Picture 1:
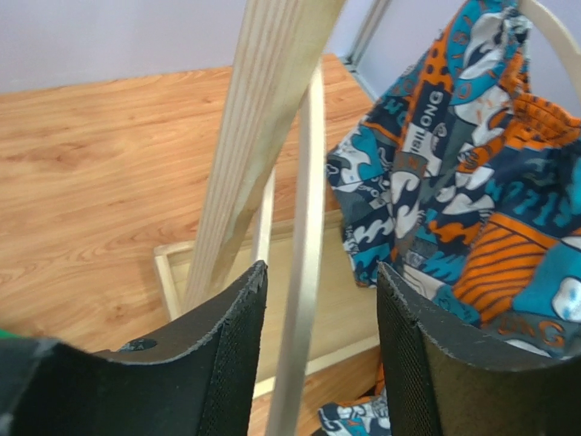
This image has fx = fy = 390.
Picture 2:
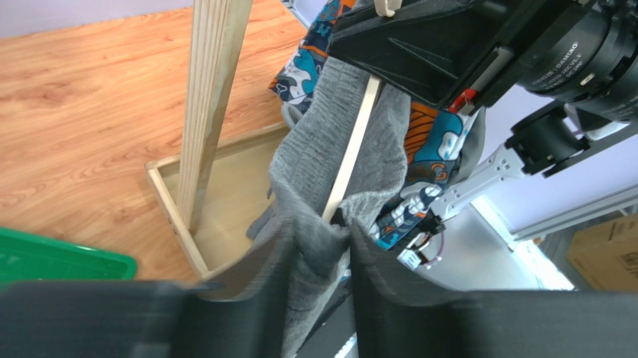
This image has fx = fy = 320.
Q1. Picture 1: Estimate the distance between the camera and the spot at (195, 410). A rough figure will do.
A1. 7 cm

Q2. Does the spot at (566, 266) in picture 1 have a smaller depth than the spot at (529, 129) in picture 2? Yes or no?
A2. yes

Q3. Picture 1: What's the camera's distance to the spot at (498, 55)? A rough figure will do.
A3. 40 cm

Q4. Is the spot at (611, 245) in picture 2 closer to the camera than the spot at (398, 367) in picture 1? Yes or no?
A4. no

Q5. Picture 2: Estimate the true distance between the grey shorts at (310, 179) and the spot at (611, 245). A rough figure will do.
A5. 262 cm

